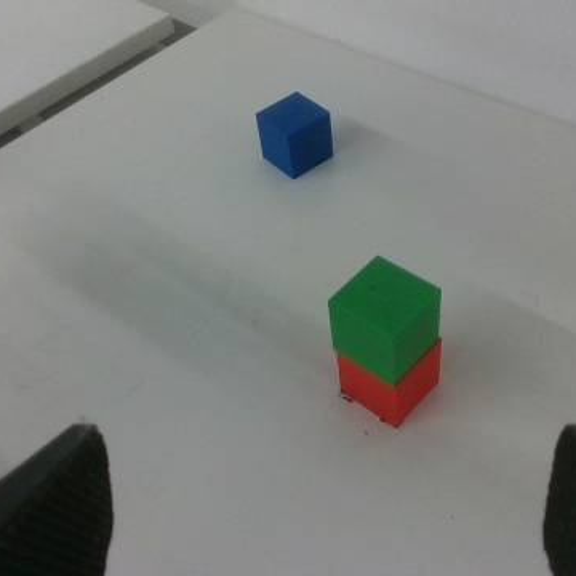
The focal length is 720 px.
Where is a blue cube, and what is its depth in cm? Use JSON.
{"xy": [293, 132], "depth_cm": 65.2}
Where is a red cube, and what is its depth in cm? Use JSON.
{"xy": [394, 384], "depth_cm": 45.5}
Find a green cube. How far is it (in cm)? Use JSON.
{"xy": [384, 312], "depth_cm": 43.1}
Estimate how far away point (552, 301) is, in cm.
55.3
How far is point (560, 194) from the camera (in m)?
0.633
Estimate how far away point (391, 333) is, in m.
0.420
